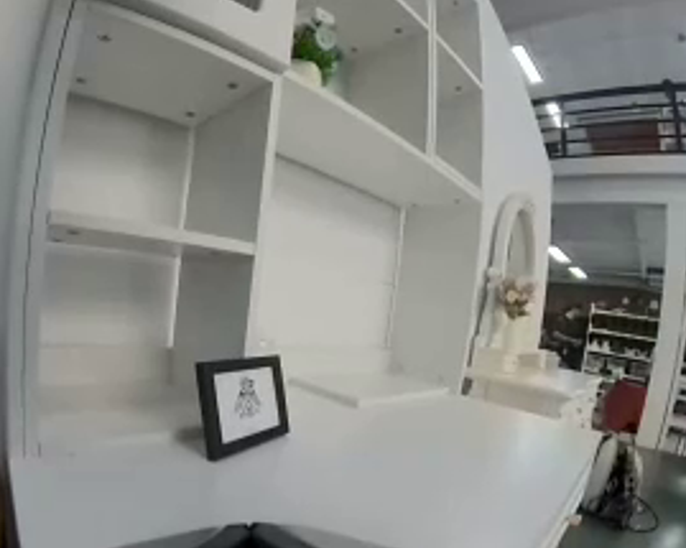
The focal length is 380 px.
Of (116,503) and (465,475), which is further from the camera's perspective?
(465,475)

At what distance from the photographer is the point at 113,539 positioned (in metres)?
0.203

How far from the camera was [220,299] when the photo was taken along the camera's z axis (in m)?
0.529

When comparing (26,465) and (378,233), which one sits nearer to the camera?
(26,465)

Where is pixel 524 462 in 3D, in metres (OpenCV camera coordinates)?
(0.288, 0.274, 0.538)

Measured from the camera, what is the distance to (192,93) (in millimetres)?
529

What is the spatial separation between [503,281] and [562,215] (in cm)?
420.5

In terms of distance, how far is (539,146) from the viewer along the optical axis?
2409 millimetres

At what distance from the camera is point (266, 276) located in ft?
2.648

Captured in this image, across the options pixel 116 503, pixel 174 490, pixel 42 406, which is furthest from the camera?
pixel 42 406

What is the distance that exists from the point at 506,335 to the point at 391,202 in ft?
2.977

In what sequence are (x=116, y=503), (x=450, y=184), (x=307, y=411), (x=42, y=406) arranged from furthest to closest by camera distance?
(x=450, y=184) > (x=307, y=411) > (x=42, y=406) > (x=116, y=503)

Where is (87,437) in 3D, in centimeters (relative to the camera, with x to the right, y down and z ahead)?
(-27.9, 17.7, 33.8)

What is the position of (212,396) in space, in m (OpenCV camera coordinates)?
(-0.141, 0.134, 0.391)

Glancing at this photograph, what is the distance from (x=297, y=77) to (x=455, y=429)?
0.632 meters

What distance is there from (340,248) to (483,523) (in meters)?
0.733

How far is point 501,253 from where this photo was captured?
1.759 metres

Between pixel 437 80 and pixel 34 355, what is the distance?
1087mm

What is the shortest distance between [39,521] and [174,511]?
112mm

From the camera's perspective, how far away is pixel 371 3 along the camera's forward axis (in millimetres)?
756

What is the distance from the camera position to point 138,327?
1.942 feet

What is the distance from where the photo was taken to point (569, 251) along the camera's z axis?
586.0cm

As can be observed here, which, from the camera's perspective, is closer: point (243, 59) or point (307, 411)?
point (243, 59)
